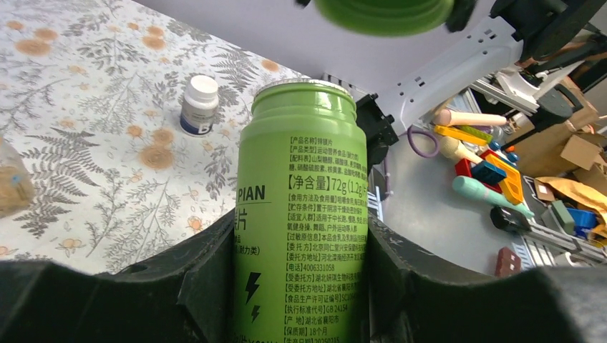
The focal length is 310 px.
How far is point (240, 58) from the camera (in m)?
0.666
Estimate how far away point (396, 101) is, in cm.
44.5
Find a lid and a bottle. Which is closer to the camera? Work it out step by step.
Lid: at (201, 89), depth ≈ 43.2 cm
Bottle: at (300, 216), depth ≈ 9.3 cm
Compare the depths: 9.3 < 43.2
Closer to the camera: bottle
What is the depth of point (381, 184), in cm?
59.7
